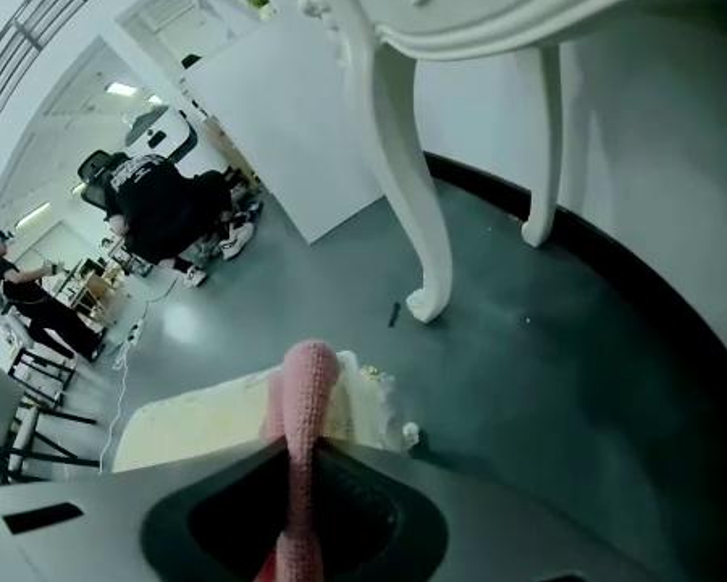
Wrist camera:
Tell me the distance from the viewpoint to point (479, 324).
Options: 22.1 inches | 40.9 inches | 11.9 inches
22.1 inches
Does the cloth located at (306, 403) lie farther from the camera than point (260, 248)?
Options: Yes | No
No
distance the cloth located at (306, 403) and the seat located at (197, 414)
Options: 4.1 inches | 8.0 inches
4.1 inches
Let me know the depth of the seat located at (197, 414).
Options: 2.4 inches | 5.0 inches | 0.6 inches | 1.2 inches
5.0 inches
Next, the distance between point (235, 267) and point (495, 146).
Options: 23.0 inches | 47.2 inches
47.2 inches
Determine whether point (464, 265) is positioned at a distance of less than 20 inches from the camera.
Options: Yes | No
No
